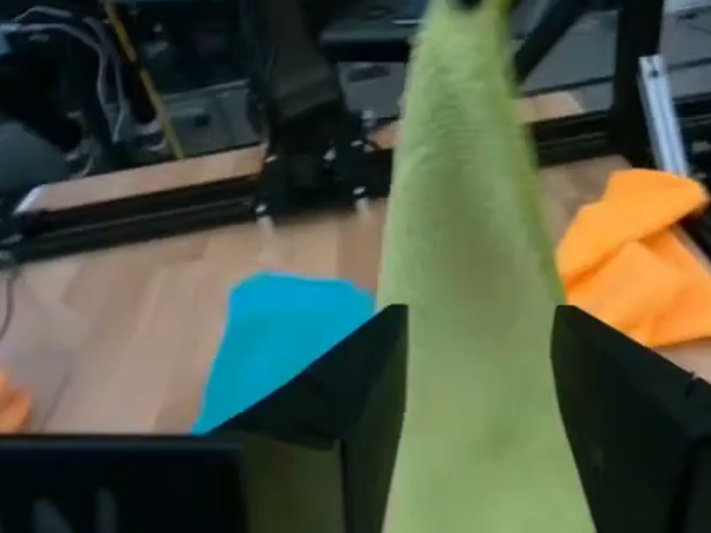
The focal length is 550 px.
[request] The orange microfiber towel seen at x=638, y=280 lands on which side, right or left, if the image is flipped side-to-side?
[reply] left
[request] If you cut the picture in two and binned the half without the orange microfiber towel seen at x=638, y=280, which half, right or left, did you bin?
[reply] left
